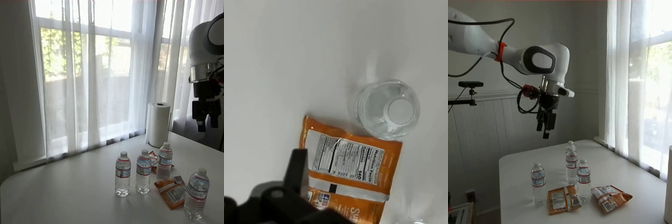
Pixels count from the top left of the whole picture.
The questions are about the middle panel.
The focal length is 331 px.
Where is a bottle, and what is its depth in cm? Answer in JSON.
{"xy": [399, 112], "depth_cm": 30.3}
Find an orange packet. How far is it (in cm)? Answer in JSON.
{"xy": [357, 162], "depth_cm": 47.2}
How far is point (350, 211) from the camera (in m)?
0.466
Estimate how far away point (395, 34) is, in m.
0.484
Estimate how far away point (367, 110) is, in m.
0.343
